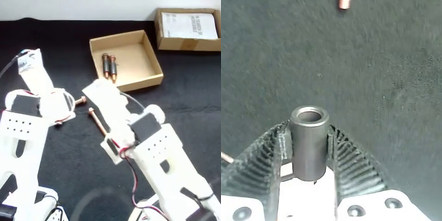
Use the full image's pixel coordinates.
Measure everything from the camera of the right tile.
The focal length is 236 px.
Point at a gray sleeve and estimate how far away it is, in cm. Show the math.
Pixel: (307, 150)
Opposite edges: (308, 106), (312, 181)
Apparent size = sqrt((312 - 308)^2 + (181 - 106)^2) = 75 px
Real size ≈ 4.2 cm
Distance from the camera = focal length * real size / apparent size = 236 * 4.2 / 75 = 13.2 cm
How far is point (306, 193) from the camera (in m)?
0.269
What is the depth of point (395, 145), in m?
0.255
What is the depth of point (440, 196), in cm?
27.1
